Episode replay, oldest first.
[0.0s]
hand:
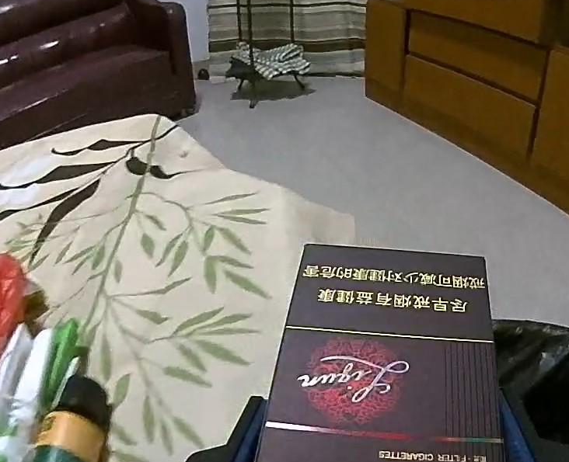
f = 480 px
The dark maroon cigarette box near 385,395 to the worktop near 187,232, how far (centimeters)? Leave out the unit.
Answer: 17.3
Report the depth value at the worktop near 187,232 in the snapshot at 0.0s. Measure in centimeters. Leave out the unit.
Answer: 25.2
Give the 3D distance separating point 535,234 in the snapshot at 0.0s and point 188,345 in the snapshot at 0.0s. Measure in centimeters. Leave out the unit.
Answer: 124.8
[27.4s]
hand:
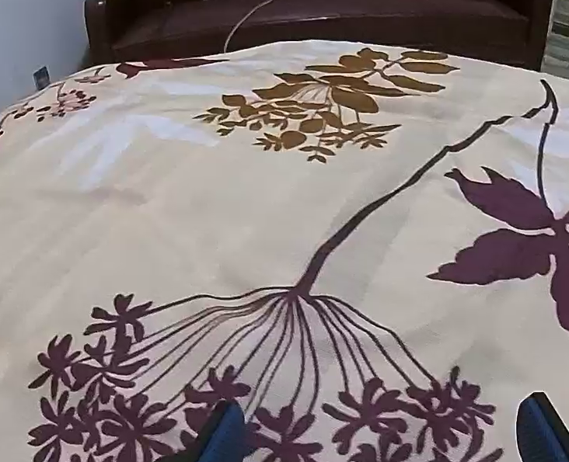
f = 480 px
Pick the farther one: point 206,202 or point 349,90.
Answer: point 349,90
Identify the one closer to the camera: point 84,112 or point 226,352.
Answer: point 226,352
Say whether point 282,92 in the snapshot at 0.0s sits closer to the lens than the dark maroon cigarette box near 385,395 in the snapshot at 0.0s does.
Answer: No
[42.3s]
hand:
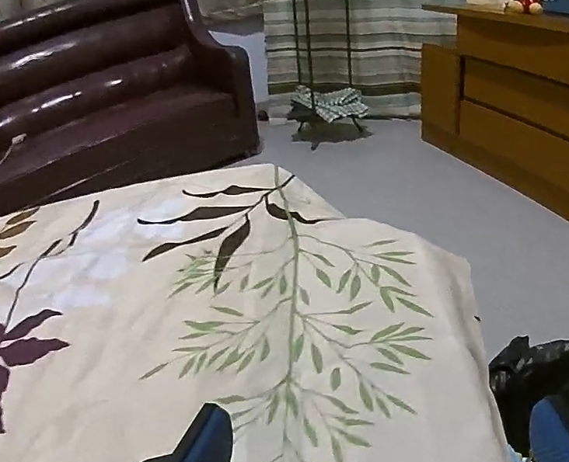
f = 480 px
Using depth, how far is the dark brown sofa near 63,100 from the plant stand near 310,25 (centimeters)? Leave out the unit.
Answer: 127.7
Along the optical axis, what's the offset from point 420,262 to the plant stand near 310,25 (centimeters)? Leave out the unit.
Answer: 198.1
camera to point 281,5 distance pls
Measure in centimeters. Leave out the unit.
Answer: 242.8
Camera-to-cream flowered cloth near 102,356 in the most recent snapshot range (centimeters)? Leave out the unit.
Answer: 28.9
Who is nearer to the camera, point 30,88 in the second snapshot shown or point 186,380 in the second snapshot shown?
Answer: point 186,380 in the second snapshot shown
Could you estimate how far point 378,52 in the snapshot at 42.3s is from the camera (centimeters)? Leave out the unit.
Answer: 235.1
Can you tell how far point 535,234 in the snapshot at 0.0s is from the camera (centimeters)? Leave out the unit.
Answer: 119.5
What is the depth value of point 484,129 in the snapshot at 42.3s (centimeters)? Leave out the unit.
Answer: 173.7
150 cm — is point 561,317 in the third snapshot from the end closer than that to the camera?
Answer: Yes
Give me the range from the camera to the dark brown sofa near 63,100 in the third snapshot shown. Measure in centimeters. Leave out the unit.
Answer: 208.1
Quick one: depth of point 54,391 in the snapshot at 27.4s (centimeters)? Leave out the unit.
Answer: 15.5
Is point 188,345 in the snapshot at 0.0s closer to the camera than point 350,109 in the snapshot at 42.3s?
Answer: Yes
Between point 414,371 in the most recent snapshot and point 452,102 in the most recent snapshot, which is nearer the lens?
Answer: point 414,371 in the most recent snapshot
